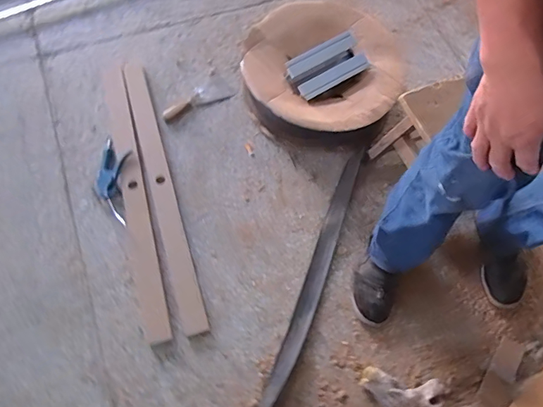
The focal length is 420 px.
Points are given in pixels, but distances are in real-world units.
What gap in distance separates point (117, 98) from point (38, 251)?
0.450 m

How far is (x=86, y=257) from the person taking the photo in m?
0.963

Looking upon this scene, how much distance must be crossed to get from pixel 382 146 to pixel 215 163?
0.419 meters

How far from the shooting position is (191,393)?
34.34 inches

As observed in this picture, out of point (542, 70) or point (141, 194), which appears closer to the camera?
point (542, 70)

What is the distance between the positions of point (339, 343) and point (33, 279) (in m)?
0.688

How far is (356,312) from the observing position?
94.5 centimetres

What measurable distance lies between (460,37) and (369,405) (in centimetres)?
106.3

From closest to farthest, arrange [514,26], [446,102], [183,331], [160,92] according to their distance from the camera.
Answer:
1. [514,26]
2. [446,102]
3. [183,331]
4. [160,92]

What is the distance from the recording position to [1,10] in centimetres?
123.8

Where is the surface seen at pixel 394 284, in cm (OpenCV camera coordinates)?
(28.0, 18.3, 95.8)

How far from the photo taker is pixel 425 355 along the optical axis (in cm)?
90.7

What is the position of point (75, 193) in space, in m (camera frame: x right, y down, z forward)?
(-0.484, -0.025, 1.051)

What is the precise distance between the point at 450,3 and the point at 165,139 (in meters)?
0.975

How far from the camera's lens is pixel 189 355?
0.900 m

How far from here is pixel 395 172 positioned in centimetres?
108.1

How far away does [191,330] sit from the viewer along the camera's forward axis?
92.3 centimetres

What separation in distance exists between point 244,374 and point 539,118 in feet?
2.356

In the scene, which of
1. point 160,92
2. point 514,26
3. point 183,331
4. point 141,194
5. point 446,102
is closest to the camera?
point 514,26

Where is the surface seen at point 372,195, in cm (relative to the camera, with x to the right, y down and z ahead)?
(25.7, -2.1, 107.0)

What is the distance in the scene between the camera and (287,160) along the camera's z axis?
1.095 metres

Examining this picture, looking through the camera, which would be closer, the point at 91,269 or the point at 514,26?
the point at 514,26

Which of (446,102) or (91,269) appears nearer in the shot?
(446,102)
